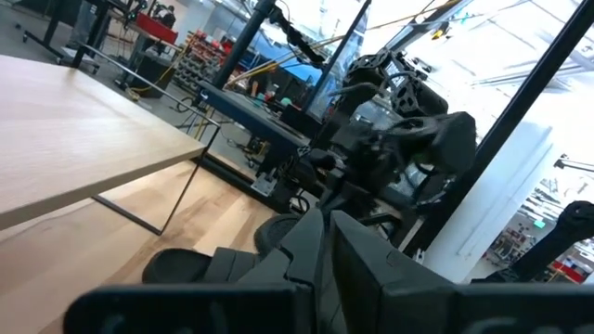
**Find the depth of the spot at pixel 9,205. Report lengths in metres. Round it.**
0.14

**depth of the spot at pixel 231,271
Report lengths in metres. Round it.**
0.33

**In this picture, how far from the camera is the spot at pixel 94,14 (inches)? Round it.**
139

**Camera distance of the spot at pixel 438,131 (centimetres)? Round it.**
36

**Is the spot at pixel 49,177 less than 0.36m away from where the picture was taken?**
yes

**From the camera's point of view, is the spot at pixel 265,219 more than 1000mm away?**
no

